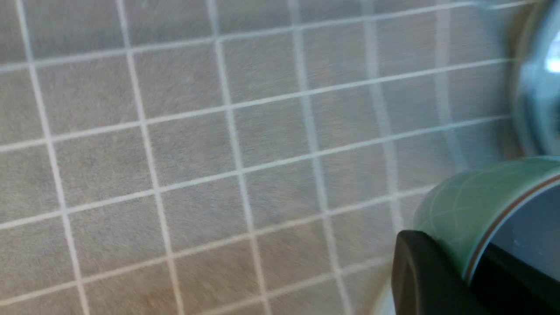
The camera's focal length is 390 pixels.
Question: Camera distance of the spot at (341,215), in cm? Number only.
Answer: 24.5

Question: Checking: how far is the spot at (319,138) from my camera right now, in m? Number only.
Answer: 0.241

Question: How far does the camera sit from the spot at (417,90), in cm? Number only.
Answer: 25.7

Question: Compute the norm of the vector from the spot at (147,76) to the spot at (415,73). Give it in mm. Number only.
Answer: 164

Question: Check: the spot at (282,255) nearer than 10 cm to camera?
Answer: no

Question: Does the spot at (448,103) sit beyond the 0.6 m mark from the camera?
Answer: no

